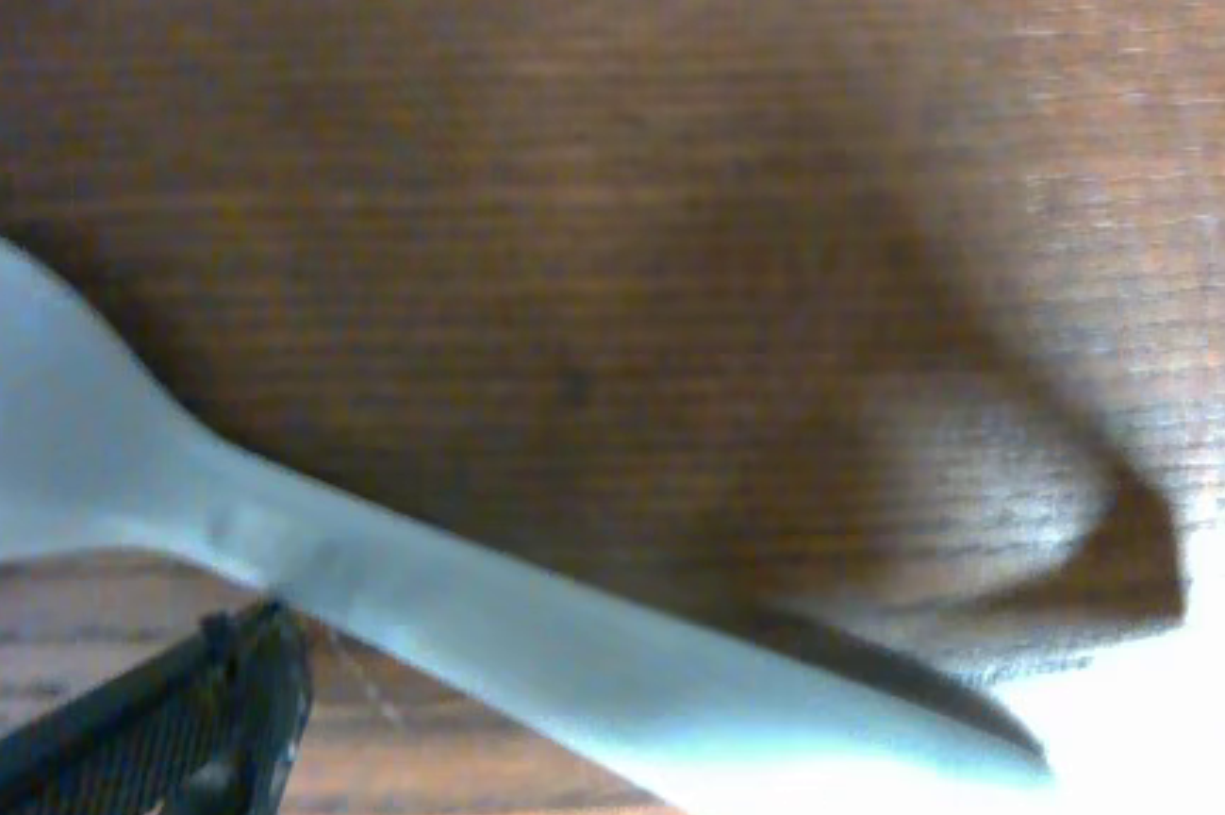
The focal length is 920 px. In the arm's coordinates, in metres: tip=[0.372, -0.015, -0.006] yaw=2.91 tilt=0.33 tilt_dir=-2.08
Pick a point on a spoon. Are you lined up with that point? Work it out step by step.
Spoon: pixel (29, 457)
Spot straight below the gripper: (739, 622)
Error right in the picture ≈ -0.073 m
Error up in the picture ≈ 0.021 m
Picture right, in the arm's axes = (cos(yaw), sin(yaw)) = (cos(2.91), sin(2.91)) = (-0.973, 0.230)
Picture up, in the arm's axes = (-sin(yaw), cos(yaw)) = (-0.230, -0.973)
Move = error right × picture right + error up × picture up = -0.073 × (-0.973, 0.230) + 0.021 × (-0.230, -0.973) = (0.066, -0.037) m
New position = tip + move = (0.372, -0.015) + (0.066, -0.037) = (0.438, -0.052) m
Distance to move = √(0.066² + (-0.037)²) = 0.076 m
Lined up (within 0.02 m)? 0.076 ≥ 0.02, so no
